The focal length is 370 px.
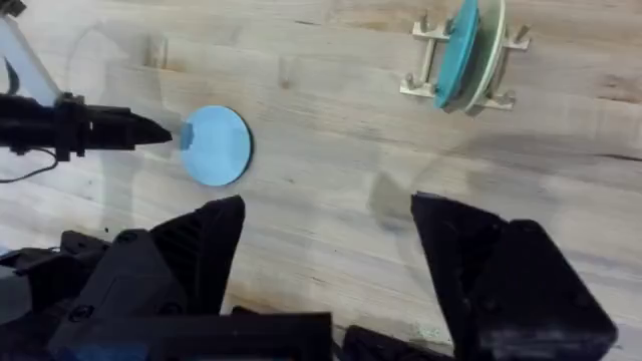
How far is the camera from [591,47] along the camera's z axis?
0.40 meters

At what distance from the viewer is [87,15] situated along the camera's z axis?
0.59m

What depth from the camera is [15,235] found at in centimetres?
65.6

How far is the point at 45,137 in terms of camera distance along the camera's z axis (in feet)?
1.35

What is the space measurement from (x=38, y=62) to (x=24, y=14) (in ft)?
1.12

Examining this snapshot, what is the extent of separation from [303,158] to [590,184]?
1.101 ft

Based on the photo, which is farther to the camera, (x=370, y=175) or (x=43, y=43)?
(x=43, y=43)

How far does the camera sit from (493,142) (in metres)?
0.43

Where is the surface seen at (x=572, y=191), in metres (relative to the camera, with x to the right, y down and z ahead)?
(0.275, 0.018, 0.408)

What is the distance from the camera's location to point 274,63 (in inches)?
19.69

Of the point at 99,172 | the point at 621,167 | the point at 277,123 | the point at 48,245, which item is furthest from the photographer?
the point at 48,245

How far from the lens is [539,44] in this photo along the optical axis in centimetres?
41.0

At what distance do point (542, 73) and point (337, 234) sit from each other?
0.31 m

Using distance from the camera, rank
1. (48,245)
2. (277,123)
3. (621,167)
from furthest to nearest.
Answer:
(48,245), (277,123), (621,167)

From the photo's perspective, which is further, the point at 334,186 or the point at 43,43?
the point at 43,43

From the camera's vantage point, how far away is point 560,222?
1.356 ft

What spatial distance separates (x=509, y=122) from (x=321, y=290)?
0.32 metres

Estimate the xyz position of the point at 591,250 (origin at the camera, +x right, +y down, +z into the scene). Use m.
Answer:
(0.295, 0.083, 0.406)

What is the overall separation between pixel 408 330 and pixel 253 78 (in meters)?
0.39

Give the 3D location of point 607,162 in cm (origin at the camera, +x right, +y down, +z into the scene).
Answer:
(30.6, -1.3, 39.7)

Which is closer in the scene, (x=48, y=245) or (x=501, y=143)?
(x=501, y=143)

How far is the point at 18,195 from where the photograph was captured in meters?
0.65

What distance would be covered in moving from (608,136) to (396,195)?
236mm
